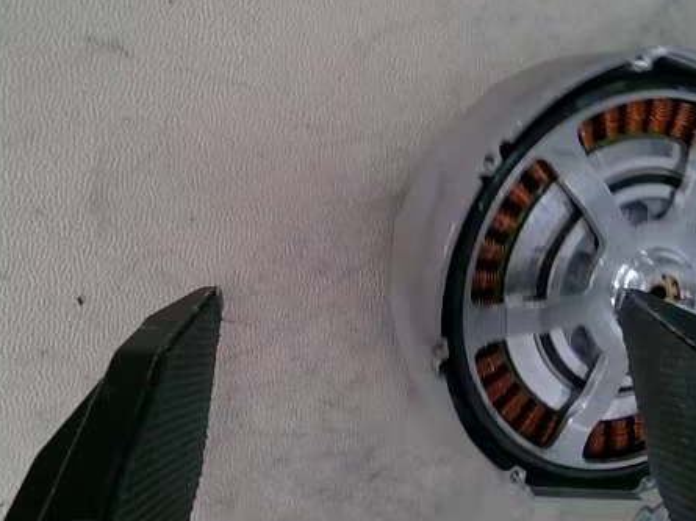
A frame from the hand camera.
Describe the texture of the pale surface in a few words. Finely wrinkled, with faint grey smudges
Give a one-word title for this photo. Motor
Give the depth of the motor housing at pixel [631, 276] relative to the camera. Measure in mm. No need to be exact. 113mm
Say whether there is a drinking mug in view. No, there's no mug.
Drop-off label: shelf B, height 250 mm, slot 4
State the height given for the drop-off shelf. The drop-off shelf's height is 250 mm.
